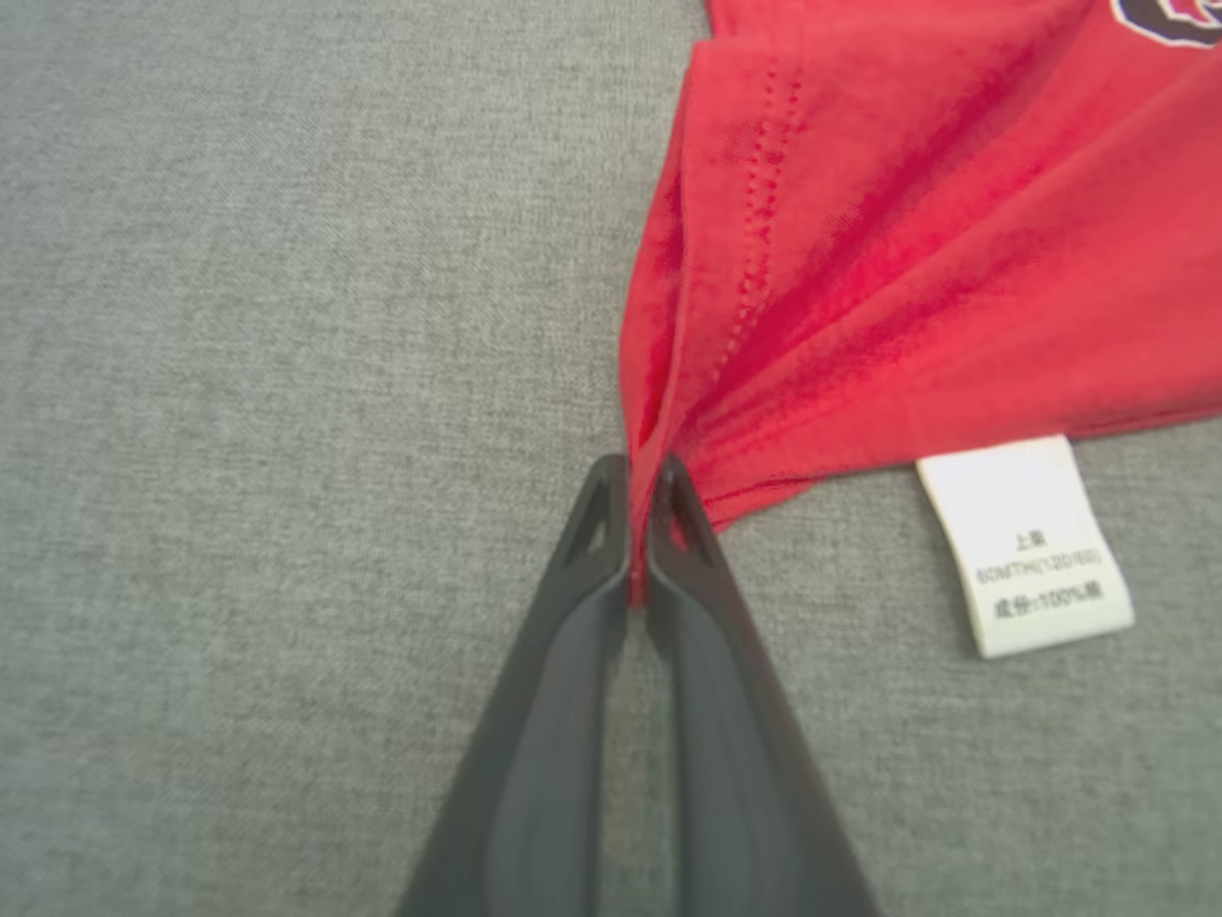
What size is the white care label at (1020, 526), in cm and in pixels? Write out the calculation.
Real size ≈ 3.2 cm
Endpoints: (994, 447), (1060, 643)
Size in pixels = √((1060 - 994)² + (643 - 447)²) = 207 px
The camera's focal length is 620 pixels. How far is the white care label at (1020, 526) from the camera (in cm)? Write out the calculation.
Depth = focal length · real size / size in pixels = 620 · 3.2 / 207 = 9.6 cm
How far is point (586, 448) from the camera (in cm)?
10.5
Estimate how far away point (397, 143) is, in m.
0.13
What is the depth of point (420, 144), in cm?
13.3
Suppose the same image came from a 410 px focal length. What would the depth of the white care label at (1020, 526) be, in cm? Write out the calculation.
Depth = focal length · real size / size in pixels = 410 · 3.2 / 207 = 6.3 cm
